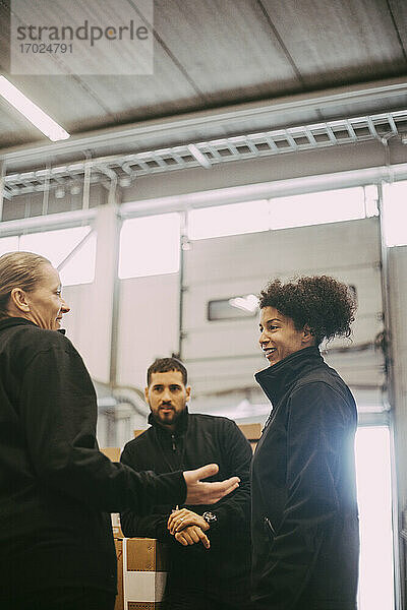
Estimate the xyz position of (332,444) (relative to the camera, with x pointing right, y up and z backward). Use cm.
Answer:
(31, -34, -185)

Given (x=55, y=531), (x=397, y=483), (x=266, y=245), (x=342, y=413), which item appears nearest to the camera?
(x=55, y=531)

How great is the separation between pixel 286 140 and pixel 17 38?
159 cm

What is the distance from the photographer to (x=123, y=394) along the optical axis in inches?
170

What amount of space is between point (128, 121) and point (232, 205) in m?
0.85

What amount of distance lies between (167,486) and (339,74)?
316 centimetres

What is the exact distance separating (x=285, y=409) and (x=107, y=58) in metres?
2.72

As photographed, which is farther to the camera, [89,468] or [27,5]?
[27,5]

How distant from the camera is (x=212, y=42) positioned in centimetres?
390

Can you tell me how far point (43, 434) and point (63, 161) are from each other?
3650mm

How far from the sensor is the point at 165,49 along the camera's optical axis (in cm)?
398

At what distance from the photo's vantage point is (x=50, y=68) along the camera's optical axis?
13.6 ft

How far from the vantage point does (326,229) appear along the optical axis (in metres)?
4.22

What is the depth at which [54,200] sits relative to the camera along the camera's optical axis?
484cm

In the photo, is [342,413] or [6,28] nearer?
[342,413]

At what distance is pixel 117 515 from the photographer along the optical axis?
3875 millimetres

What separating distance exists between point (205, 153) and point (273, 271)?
2.90 ft

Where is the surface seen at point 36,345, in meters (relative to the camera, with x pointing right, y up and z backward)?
(-0.35, -0.08, -1.57)

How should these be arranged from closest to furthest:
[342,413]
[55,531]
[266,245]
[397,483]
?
1. [55,531]
2. [342,413]
3. [397,483]
4. [266,245]

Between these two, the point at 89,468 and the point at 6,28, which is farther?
the point at 6,28

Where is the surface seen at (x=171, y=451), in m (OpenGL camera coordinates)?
(-0.14, -0.62, -3.20)

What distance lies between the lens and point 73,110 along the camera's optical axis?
455 cm

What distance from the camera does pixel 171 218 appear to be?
4551 millimetres
